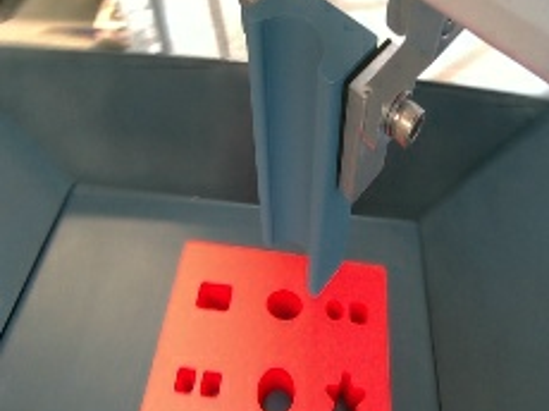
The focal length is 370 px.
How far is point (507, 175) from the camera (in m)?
0.43
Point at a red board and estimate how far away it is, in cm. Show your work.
Position in the image: (261, 393)
Opposite edges: (151, 375), (387, 375)
Apparent size = 387 - 151 = 236 px
Real size ≈ 22.7 cm
Depth = focal length × real size / apparent size = 370 × 22.7 / 236 = 35.6 cm
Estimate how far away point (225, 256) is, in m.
0.42
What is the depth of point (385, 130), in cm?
11.7
